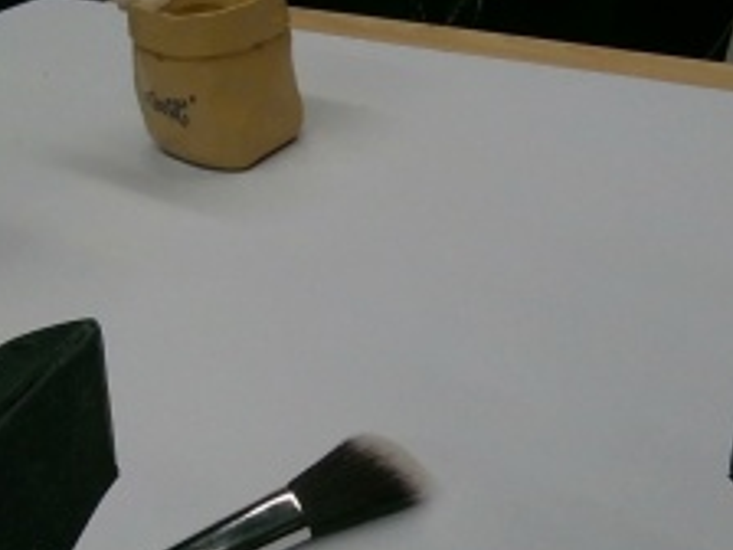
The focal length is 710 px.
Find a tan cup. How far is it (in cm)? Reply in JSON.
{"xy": [214, 40], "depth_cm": 31.0}
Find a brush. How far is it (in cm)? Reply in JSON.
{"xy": [361, 482], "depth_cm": 19.3}
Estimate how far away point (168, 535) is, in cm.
19.4
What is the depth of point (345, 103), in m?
0.40
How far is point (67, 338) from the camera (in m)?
0.08
